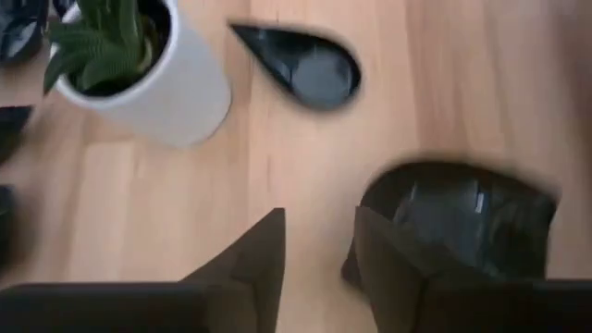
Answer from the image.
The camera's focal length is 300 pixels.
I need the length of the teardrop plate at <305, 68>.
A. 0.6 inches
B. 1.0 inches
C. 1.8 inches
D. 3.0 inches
D.

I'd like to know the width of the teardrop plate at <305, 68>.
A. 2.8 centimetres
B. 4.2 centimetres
B.

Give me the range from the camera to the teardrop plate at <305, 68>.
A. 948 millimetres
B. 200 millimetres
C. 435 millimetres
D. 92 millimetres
B.

